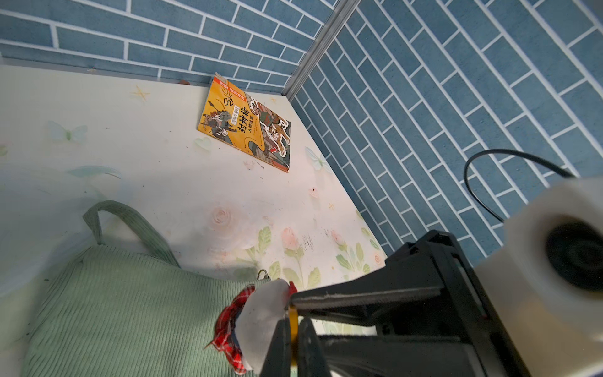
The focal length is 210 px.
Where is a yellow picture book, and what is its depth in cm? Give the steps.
Position in the image: (237, 119)
Endpoints: (206, 101), (290, 141)
Size in pixels = sqrt((290 - 206)**2 + (141 - 101)**2) = 93 px
Actual size ~ 22.2 cm
Distance = focal length * actual size / size in pixels = 210 * 22.2 / 93 = 50.1 cm
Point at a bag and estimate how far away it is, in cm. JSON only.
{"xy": [128, 314], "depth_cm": 25.2}
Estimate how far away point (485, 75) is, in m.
0.448
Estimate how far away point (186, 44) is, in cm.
43.3
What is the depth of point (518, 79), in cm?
42.1
